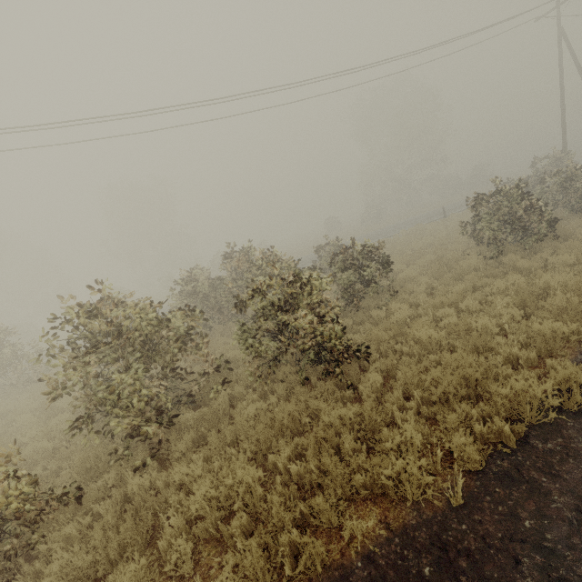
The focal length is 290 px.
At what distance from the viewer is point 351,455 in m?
4.48

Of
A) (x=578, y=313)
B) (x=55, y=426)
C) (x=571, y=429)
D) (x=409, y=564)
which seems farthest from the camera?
(x=55, y=426)

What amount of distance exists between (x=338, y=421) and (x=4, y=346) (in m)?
18.1

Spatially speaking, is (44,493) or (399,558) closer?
(399,558)

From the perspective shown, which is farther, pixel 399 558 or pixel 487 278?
pixel 487 278

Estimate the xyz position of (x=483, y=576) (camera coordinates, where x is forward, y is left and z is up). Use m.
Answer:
(2.95, -1.95, -2.89)

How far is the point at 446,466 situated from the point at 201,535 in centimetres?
368

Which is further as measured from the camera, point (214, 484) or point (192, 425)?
point (192, 425)

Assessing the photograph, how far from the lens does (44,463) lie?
7.21 metres

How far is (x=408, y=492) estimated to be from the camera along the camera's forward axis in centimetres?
386

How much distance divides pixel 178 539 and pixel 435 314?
292 inches

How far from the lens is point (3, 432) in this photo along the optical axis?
10234 mm

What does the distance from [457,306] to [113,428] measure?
937cm

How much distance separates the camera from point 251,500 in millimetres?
4406

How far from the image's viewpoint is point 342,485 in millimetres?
4066

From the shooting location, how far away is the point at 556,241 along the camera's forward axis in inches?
419

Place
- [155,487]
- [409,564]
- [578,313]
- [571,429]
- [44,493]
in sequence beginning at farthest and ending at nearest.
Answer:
[578,313], [155,487], [44,493], [571,429], [409,564]

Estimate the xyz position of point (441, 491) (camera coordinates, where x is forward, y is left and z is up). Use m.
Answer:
(3.84, -1.99, -2.65)

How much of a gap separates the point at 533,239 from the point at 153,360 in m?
12.8

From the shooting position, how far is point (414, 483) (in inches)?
148

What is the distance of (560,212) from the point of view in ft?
45.2
